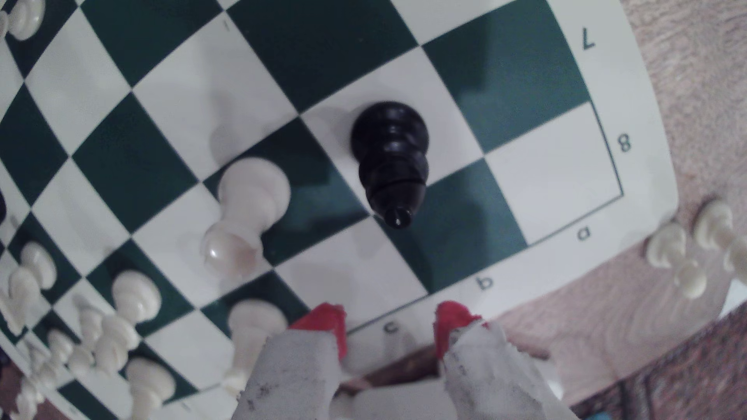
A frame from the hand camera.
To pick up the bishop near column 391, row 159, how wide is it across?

0.017 metres

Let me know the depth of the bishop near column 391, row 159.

0.108 metres

